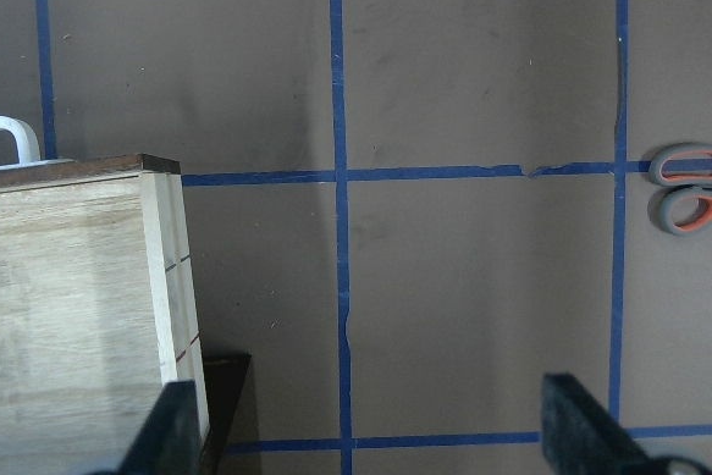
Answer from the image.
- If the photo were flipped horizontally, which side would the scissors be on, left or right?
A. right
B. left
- B.
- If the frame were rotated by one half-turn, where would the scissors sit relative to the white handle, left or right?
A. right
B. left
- B.
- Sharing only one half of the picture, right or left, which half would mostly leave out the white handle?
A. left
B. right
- B.
